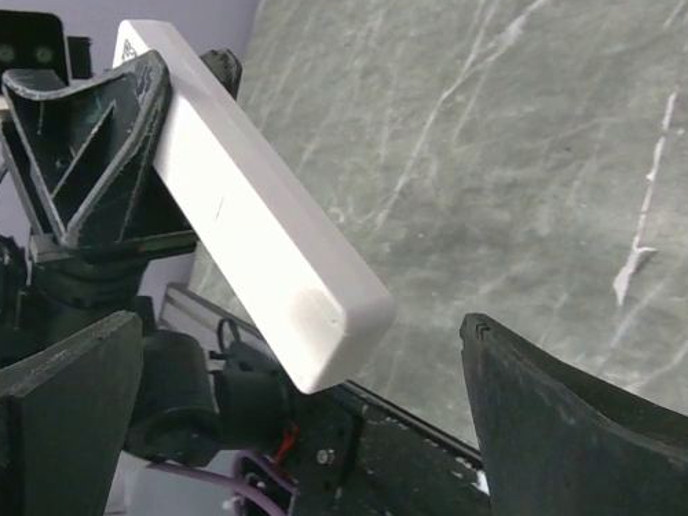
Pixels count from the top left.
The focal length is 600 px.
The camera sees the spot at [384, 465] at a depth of 0.408 metres.
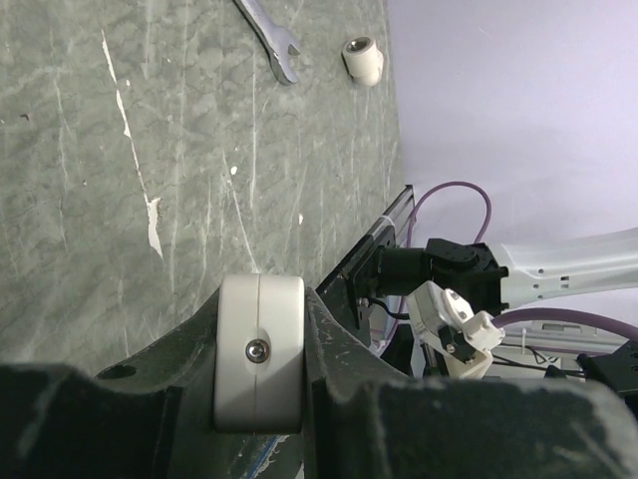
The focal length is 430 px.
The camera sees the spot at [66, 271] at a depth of 0.177 metres.
